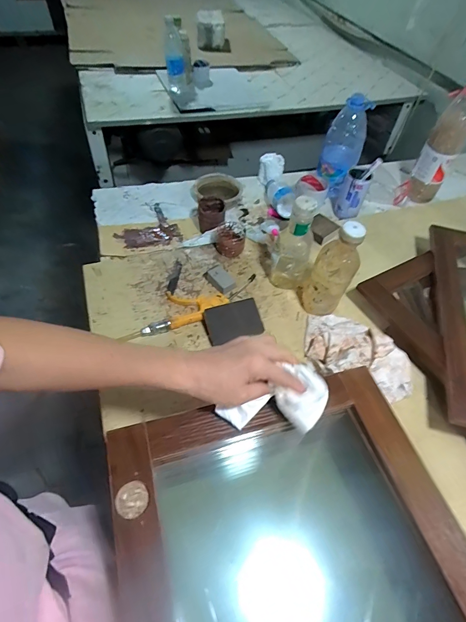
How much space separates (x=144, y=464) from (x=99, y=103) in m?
1.192

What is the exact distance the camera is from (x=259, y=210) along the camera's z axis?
0.919m

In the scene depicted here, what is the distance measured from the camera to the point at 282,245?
2.174ft

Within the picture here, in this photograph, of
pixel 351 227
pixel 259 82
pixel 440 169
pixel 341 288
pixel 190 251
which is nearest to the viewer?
pixel 351 227

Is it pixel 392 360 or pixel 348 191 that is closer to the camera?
pixel 392 360

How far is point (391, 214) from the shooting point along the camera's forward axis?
92.4cm

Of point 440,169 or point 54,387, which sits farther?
point 440,169

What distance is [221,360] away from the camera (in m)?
0.381

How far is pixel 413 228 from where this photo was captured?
0.905m

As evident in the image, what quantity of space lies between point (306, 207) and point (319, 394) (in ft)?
1.067

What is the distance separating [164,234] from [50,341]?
53.5 cm

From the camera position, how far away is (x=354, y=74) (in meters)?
1.524

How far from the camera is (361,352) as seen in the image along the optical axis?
1.982 feet

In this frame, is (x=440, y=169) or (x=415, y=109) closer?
(x=440, y=169)

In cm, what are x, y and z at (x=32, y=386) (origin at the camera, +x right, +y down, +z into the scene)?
(-20.5, 7.7, 35.7)

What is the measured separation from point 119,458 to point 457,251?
2.555 feet

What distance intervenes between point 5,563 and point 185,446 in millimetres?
197

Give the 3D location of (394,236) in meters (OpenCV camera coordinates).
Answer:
(0.394, -0.182, 0.846)

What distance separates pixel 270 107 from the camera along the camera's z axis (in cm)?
127.8

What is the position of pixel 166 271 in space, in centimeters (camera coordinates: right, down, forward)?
(-14.4, -8.5, 75.1)

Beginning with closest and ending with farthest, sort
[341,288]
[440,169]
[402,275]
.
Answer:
1. [341,288]
2. [402,275]
3. [440,169]

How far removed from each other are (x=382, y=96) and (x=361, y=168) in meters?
0.802

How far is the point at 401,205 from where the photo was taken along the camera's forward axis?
972 mm
